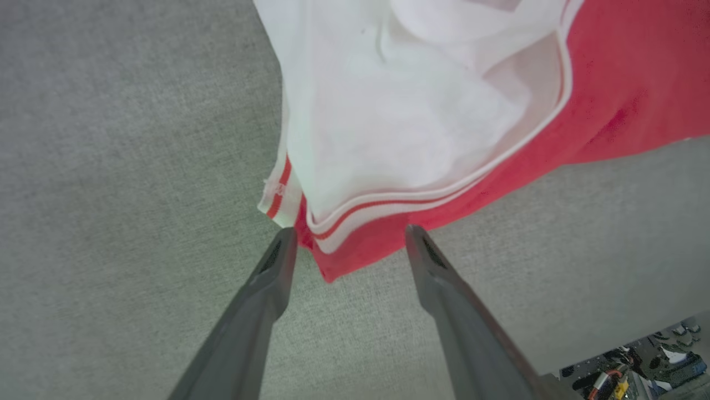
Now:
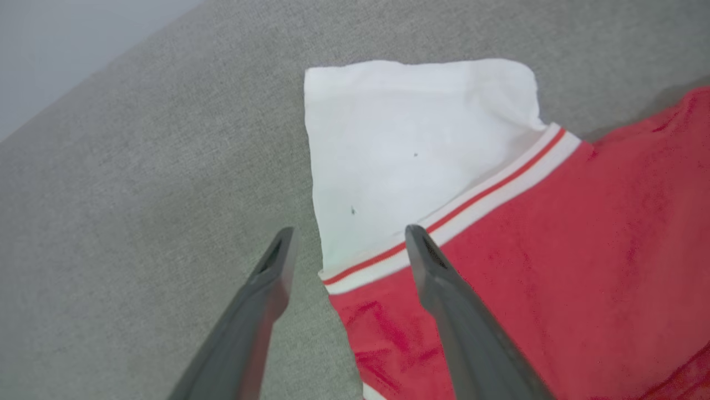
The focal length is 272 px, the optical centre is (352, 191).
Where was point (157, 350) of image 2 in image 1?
[62, 39]
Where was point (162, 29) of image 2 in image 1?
out of view
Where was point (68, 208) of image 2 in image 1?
out of view
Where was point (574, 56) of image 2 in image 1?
out of view
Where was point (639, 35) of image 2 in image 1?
out of view
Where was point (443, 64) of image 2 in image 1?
out of view
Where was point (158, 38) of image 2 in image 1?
out of view
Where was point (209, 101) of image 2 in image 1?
out of view
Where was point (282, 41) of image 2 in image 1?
out of view
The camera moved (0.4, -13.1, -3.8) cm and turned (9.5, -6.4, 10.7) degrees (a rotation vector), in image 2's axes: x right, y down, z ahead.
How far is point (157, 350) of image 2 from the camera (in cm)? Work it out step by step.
Same point in image 1: (62, 39)
Lens distortion: too large to triangulate
Depth by eye ≈ 17.6 cm
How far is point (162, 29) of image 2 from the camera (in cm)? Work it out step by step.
Same point in image 1: out of view, so can't triangulate
Depth by eye ≈ 20.7 cm
